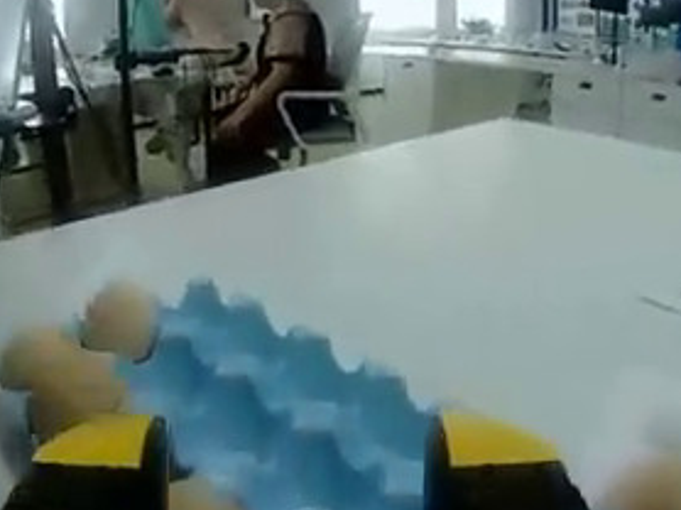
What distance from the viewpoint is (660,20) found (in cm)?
432.8

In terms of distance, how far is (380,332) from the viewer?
323 millimetres

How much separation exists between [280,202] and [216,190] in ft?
0.280

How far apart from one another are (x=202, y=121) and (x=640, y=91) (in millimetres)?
2089

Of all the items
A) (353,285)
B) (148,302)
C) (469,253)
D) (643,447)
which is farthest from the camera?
(469,253)

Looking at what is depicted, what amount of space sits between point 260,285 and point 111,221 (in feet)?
0.684

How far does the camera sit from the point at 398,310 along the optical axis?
0.346 metres

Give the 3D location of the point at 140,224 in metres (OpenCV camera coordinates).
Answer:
(-0.194, -0.027, 0.478)

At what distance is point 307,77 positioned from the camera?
6.309 ft

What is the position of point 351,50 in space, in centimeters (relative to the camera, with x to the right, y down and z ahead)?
(5.4, -83.4, 199.8)

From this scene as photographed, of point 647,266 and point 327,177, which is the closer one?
point 647,266

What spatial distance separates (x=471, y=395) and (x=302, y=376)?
3.61 inches

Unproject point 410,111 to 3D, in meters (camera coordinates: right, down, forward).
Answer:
(0.446, -0.884, 3.117)

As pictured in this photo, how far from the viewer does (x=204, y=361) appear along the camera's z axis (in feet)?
0.789

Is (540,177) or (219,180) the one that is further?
(219,180)

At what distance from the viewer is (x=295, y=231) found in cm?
46.8

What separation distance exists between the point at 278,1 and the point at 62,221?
1672 millimetres

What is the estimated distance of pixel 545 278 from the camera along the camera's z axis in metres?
0.383

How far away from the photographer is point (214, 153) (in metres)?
1.987

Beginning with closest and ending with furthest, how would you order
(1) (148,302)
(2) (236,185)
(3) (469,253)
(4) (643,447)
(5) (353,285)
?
1. (4) (643,447)
2. (1) (148,302)
3. (5) (353,285)
4. (3) (469,253)
5. (2) (236,185)

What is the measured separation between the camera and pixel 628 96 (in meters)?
2.133

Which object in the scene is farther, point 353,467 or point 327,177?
point 327,177

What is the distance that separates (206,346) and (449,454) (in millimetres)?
183
